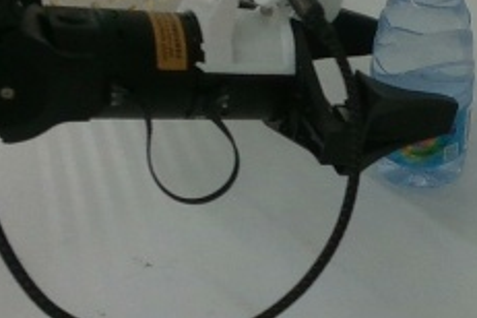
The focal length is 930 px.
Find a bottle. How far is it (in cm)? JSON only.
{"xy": [424, 36], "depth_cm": 54.0}
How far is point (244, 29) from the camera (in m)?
0.46
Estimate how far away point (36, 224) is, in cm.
58.3
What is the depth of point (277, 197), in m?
0.60
